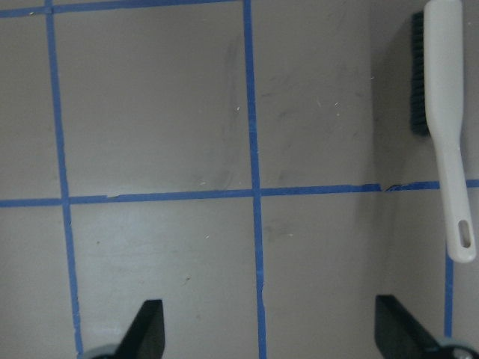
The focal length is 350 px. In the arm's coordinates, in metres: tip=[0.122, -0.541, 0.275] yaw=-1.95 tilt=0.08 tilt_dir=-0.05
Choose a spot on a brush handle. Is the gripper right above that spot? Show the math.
Brush handle: at (459, 229)
Spot straight below the gripper: (258, 220)
Error right in the image ≈ 0.205 m
Error up in the image ≈ -0.001 m
Image right, in the arm's axes = (cos(yaw), sin(yaw)) = (cos(-1.95), sin(-1.95)) = (-0.370, -0.929)
Image up, in the arm's axes = (-sin(yaw), cos(yaw)) = (0.929, -0.370)
Move = error right · image right + error up · image up = 0.205 · (-0.370, -0.929) + (-0.001) · (0.929, -0.370) = (-0.077, -0.190) m
Target = tip + move = (0.122, -0.541) + (-0.077, -0.190) = (0.045, -0.731) m
Distance to move = √((-0.077)² + (-0.190)²) = 0.205 m
Lined up (within 0.02 m)? 0.205 ≥ 0.02, so no
